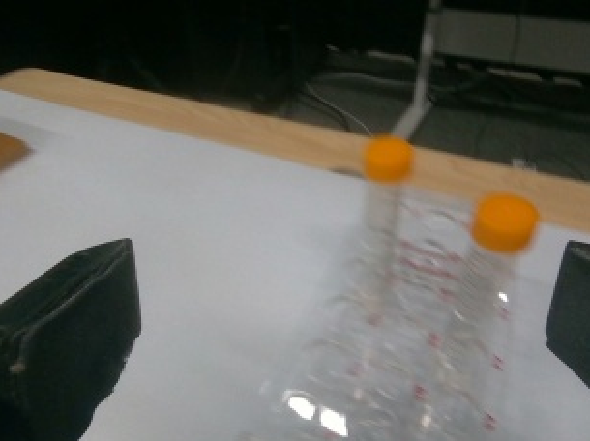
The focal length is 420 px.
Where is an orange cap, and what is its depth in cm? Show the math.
Position in the image: (505, 217)
Endpoints: (495, 251), (513, 196)
Span in the image = √((513 - 495)² + (251 - 196)²) = 58 px
True span ≈ 2.0 cm
Distance from the camera = focal length × true span / span in the image = 420 × 2.0 / 58 = 14.5 cm
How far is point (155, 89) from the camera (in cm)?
157.6
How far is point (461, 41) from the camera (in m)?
1.490
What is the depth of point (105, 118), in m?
0.459
